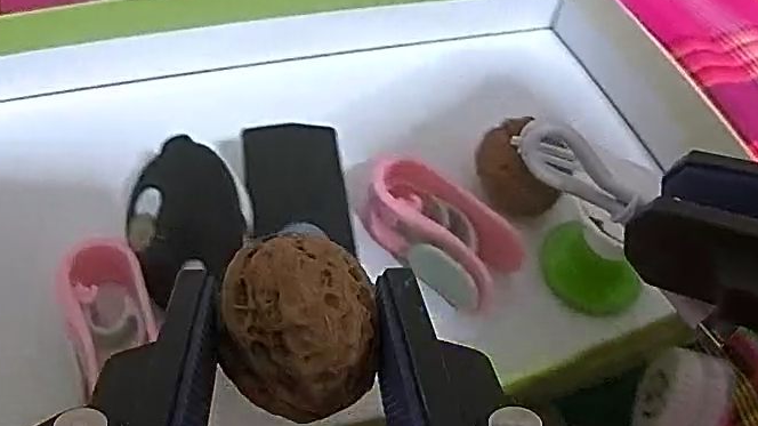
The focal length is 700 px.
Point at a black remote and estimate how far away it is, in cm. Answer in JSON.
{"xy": [295, 161], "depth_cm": 19.0}
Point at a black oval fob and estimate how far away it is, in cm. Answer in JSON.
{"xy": [185, 208], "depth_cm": 17.6}
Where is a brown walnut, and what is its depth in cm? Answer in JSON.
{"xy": [295, 322], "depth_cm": 10.3}
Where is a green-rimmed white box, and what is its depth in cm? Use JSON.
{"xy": [249, 9], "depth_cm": 23.3}
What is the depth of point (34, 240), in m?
0.190
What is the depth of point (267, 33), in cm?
24.1
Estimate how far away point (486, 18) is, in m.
0.266
